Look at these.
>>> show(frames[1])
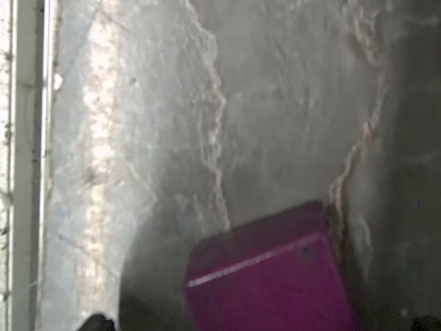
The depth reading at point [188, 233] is 10.4 cm.
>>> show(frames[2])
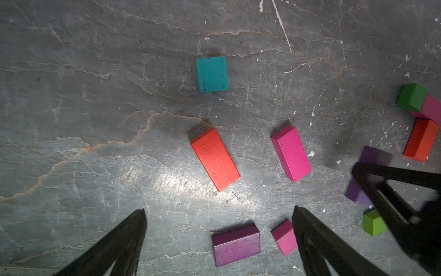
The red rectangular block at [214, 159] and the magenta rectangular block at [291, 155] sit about 9.4 cm from each other.
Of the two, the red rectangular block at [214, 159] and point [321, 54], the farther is point [321, 54].
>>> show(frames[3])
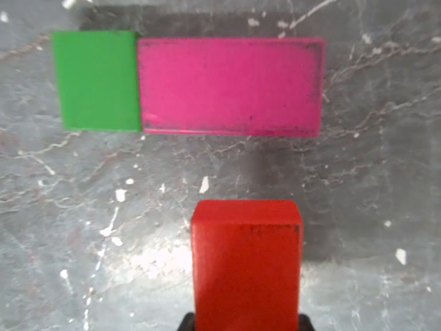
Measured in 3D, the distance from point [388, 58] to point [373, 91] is 1.1 cm.
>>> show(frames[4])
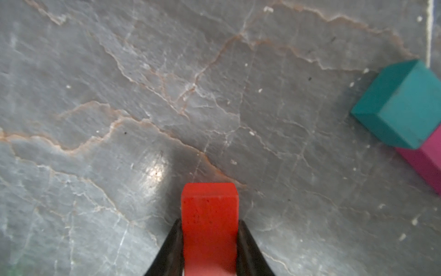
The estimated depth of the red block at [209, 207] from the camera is 7.7 cm.
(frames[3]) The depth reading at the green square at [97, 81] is 10.0 cm.
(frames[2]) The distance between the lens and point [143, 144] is 15.9 cm.
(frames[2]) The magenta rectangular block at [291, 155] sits 18.7 cm from the camera.
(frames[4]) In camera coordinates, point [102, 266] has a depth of 9.7 cm.
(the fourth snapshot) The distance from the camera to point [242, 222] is 8.9 cm.
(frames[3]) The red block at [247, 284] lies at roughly 7.3 cm from the camera.
